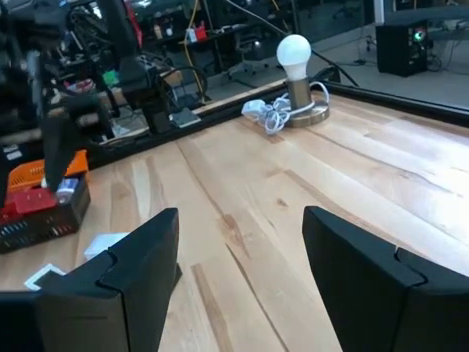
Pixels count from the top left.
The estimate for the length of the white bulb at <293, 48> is 8.0 cm.
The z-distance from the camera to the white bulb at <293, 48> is 57.4 cm.
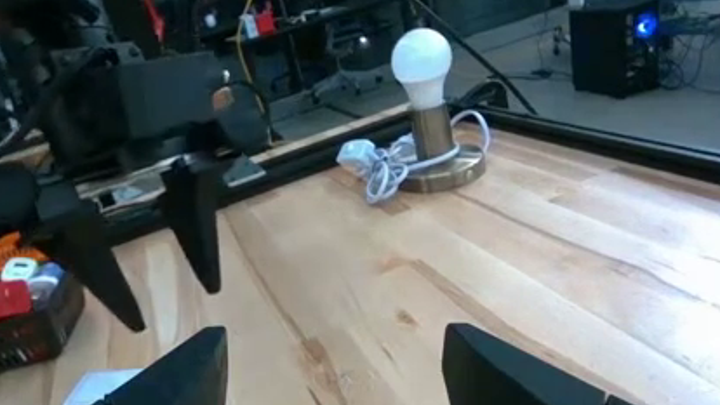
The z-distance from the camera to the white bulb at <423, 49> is 57.5 cm.
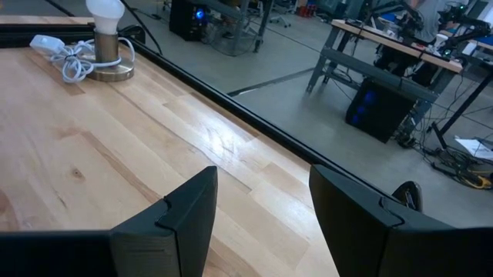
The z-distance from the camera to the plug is 44.5 cm.
